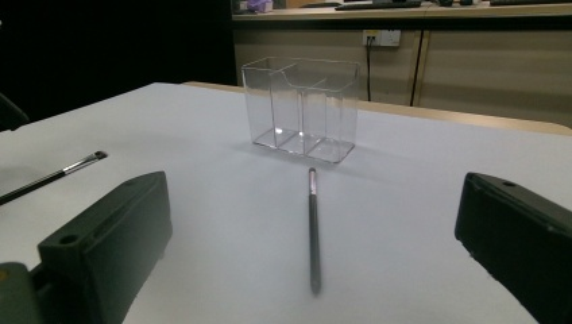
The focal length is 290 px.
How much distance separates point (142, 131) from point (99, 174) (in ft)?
0.401

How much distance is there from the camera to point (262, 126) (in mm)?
367

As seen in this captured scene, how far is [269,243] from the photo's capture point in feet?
0.765

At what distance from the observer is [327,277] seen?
0.664ft

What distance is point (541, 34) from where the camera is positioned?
1.128 metres

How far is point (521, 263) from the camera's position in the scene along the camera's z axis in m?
0.067

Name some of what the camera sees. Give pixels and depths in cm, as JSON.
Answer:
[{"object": "organiser", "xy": [301, 110], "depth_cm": 32.1}]

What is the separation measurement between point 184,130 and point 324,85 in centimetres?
22.7

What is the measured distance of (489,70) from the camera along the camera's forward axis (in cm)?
126.6

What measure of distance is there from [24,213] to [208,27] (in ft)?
4.307

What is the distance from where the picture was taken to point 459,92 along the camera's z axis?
136.2cm

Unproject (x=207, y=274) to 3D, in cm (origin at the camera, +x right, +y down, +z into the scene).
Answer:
(-5.7, 8.2, 21.1)

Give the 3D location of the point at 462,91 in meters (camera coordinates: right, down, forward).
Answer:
(0.820, -0.326, 1.354)

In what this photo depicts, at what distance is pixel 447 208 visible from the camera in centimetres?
25.4

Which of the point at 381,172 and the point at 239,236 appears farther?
the point at 381,172

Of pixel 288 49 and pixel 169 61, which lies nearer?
pixel 169 61

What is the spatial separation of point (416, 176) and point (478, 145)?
11.2cm

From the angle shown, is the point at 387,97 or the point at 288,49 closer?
the point at 387,97
